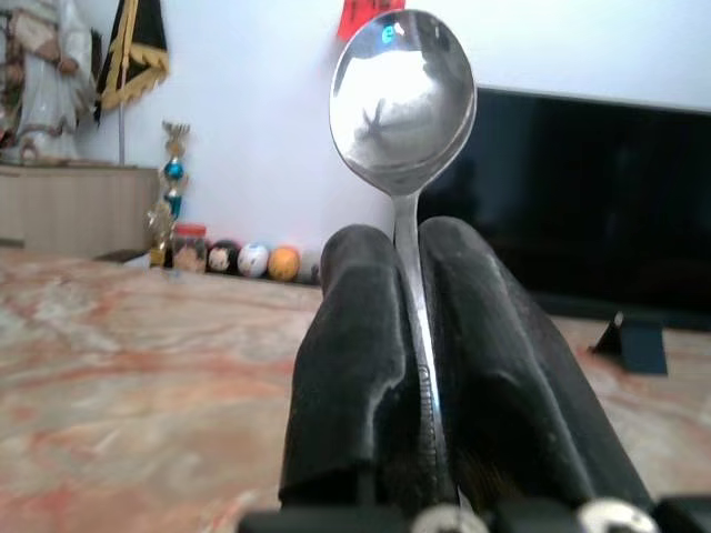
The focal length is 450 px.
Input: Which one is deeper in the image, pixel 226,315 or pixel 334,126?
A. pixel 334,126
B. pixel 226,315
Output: B. pixel 226,315
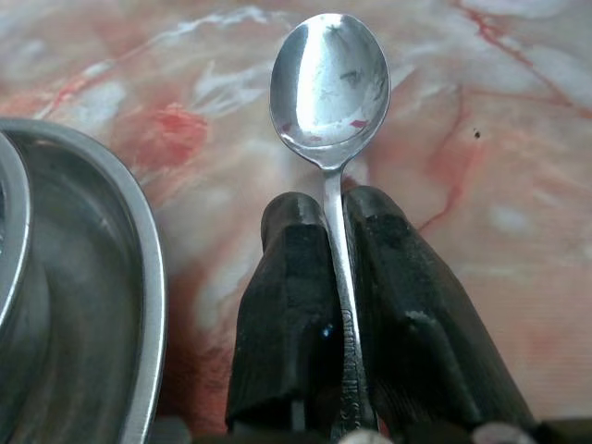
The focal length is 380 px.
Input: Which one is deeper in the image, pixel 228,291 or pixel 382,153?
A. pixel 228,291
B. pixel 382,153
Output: B. pixel 382,153
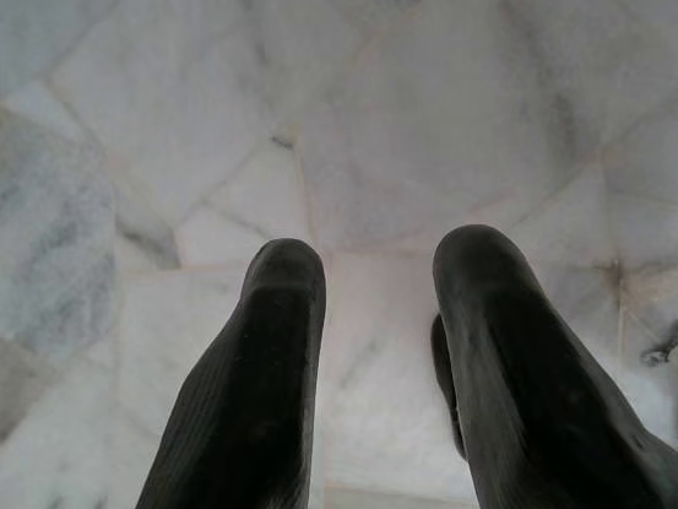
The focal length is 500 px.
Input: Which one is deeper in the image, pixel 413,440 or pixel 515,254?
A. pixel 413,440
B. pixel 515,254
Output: A. pixel 413,440
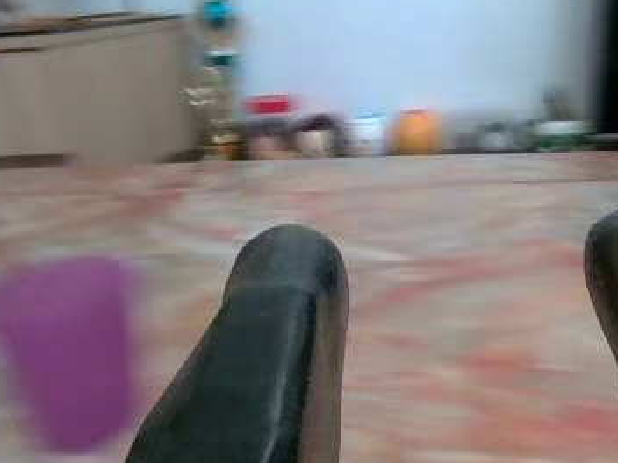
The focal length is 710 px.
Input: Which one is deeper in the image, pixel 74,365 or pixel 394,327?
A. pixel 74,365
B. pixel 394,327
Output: B. pixel 394,327
